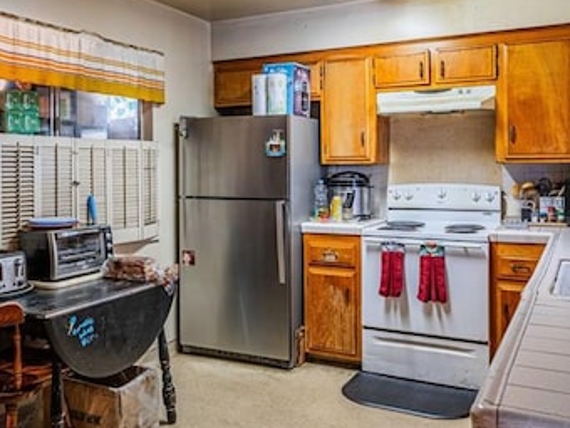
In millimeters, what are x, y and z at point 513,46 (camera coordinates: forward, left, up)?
(3637, -1390, 1023)

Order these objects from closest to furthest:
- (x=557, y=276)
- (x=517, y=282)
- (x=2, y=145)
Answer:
(x=557, y=276), (x=2, y=145), (x=517, y=282)

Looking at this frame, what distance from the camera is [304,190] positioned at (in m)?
4.06

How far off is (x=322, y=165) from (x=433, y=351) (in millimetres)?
1481

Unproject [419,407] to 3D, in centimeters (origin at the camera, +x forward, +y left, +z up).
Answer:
(334, -71, -102)

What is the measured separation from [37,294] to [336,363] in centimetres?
202

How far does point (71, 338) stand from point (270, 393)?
4.66 feet

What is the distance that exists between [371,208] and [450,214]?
56 cm

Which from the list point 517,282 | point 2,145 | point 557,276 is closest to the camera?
point 557,276

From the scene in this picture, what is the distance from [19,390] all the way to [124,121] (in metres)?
1.91

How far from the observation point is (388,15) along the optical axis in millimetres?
3914

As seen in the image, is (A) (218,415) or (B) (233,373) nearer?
(A) (218,415)

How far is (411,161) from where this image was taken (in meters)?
4.25

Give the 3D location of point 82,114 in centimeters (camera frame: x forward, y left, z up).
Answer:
(349, 119, 59)

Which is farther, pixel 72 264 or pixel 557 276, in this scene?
pixel 72 264

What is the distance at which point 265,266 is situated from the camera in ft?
12.9

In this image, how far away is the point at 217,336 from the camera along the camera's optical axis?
13.5 feet

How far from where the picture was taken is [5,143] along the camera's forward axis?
289cm

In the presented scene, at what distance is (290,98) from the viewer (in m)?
3.94

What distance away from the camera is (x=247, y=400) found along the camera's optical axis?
3435 mm

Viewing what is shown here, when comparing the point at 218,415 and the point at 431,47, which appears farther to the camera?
the point at 431,47

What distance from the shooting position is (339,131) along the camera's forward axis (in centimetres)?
415

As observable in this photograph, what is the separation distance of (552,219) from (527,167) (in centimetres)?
39
